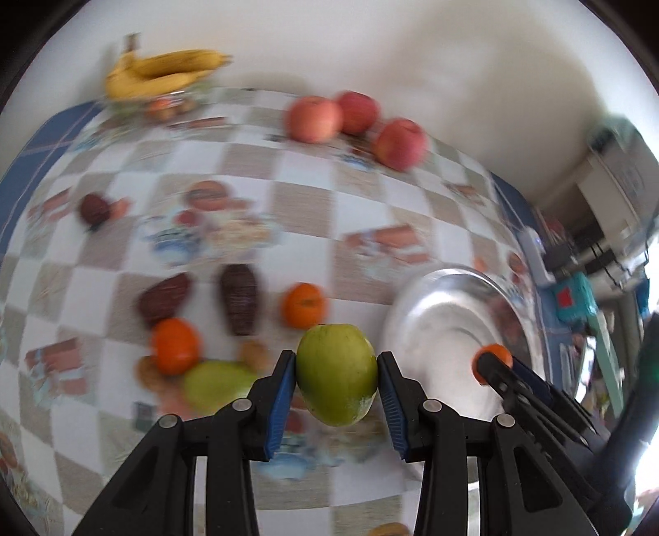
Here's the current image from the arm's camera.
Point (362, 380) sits 102 millimetres from the camera.
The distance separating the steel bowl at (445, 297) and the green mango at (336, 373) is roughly 202 millimetres.
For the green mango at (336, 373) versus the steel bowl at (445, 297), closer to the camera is the green mango.
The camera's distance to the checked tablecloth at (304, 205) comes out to 248 millimetres.
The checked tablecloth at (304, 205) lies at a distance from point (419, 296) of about 145 millimetres.
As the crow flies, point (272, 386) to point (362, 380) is 38 millimetres.
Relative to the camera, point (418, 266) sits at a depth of 266 millimetres.
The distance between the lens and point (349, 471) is 168 millimetres.
